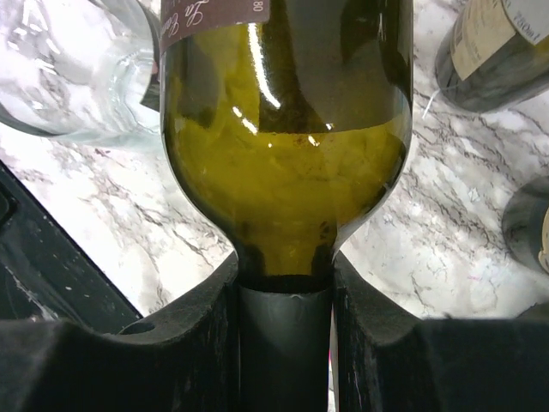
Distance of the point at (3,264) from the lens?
36.1 cm.
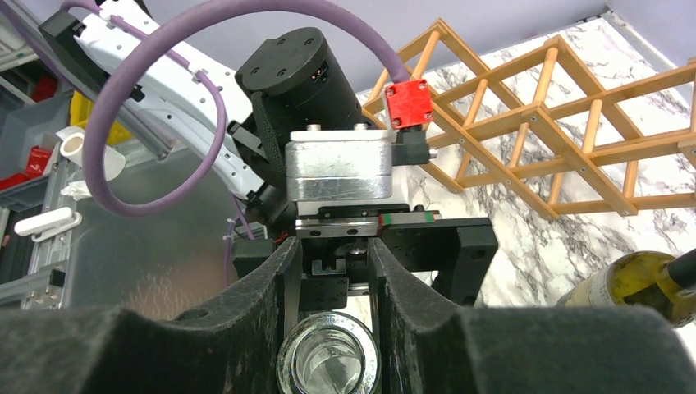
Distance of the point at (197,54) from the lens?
32.6 cm.
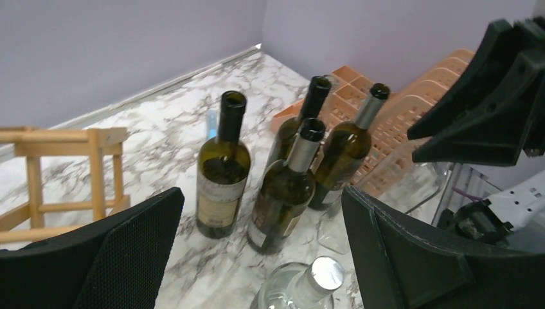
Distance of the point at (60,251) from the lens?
6.7 cm.
